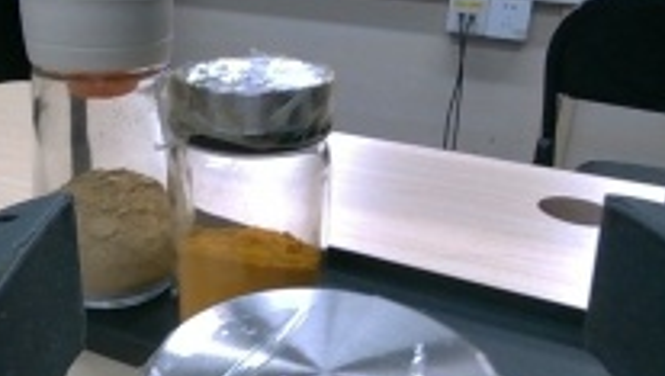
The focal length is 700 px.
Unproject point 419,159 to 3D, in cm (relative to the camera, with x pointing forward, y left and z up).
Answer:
(63.7, -7.6, 2.6)

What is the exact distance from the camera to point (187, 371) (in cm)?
11.1

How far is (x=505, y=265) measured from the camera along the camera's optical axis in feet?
1.467

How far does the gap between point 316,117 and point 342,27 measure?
60.50 inches

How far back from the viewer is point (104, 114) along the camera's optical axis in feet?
0.896

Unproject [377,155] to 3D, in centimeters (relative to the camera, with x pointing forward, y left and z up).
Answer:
(64.4, -4.0, 2.9)

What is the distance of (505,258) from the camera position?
45.7 cm

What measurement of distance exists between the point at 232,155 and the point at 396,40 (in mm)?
1516

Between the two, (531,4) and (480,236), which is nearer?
(480,236)

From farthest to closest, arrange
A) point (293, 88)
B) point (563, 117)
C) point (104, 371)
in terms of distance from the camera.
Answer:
point (563, 117)
point (104, 371)
point (293, 88)

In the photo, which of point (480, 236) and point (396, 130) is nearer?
point (480, 236)

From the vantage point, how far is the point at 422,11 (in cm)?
166.2

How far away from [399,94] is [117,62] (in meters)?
1.506

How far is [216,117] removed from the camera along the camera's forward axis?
0.233 meters

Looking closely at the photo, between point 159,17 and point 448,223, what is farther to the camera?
point 448,223

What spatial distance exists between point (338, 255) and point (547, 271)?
130mm

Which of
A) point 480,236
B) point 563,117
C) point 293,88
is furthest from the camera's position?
point 563,117

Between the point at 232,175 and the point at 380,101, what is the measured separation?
1.540 metres

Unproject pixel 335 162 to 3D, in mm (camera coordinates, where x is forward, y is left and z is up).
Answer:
(617, -2, 22)

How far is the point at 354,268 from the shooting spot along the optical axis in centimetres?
42.2

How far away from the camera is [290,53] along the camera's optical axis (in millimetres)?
1792

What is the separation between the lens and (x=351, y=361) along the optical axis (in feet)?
0.380

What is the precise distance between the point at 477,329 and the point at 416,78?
4.584ft
